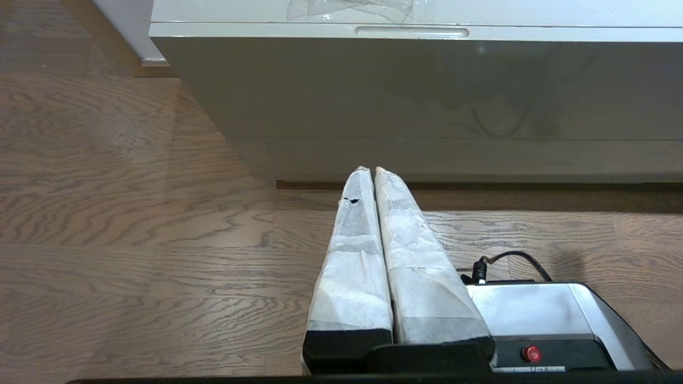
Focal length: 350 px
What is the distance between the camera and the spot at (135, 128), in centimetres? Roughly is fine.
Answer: 102 centimetres
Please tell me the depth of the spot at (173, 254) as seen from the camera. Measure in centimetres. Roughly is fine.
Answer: 93 centimetres
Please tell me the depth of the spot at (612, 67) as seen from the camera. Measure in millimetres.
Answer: 418 millimetres
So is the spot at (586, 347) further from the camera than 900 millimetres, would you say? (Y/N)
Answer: N
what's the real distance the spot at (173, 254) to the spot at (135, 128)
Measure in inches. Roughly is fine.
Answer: 16 inches
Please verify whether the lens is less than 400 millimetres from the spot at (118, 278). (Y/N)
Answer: N
